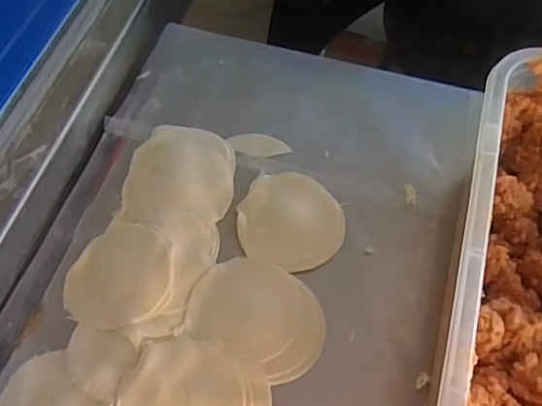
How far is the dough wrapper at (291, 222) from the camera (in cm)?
48.7
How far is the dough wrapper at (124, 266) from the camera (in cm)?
44.7
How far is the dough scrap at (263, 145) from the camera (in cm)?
53.2
